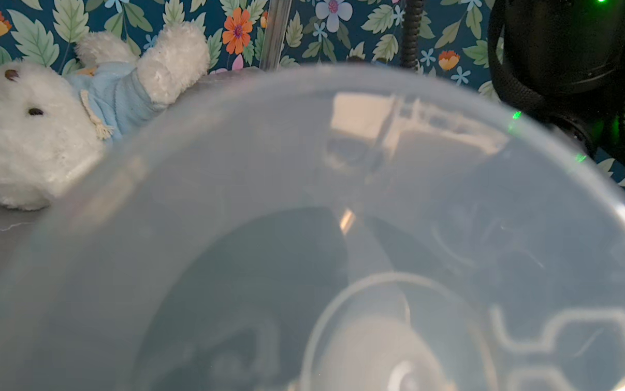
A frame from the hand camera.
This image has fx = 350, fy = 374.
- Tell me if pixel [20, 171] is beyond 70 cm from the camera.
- No.
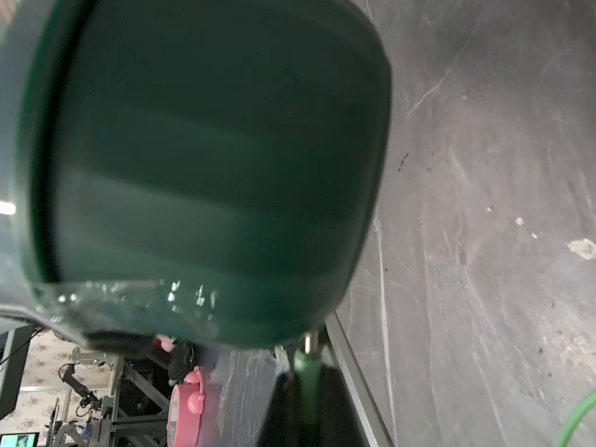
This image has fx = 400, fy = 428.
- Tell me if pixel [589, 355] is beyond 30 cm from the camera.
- No.
